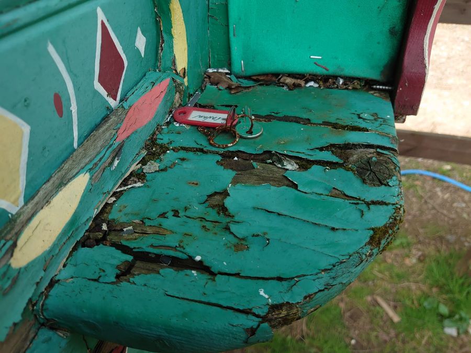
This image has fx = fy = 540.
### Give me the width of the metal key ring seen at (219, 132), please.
2.5 centimeters

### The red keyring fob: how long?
5.3 centimeters

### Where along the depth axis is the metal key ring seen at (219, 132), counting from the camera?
43.5 centimeters

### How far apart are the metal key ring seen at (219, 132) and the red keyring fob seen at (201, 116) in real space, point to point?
2.4 centimeters

